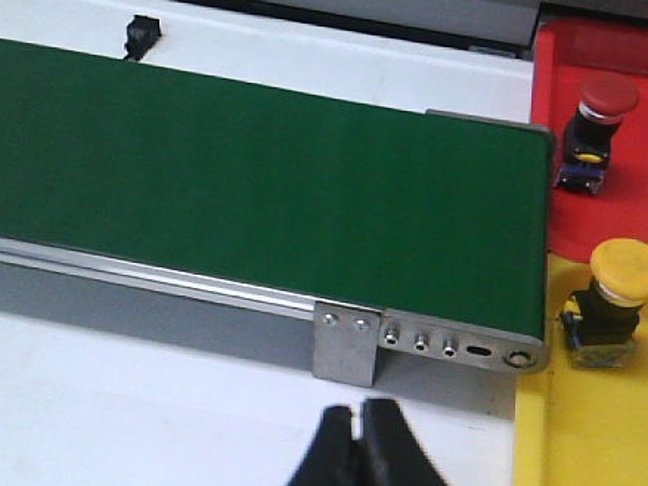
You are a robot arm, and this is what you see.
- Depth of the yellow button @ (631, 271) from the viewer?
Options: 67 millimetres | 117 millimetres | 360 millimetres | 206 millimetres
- 360 millimetres
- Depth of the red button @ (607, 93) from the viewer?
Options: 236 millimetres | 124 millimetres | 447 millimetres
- 447 millimetres
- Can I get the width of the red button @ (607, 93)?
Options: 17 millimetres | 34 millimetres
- 34 millimetres
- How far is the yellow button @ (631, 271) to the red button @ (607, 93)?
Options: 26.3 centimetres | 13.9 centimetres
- 13.9 centimetres
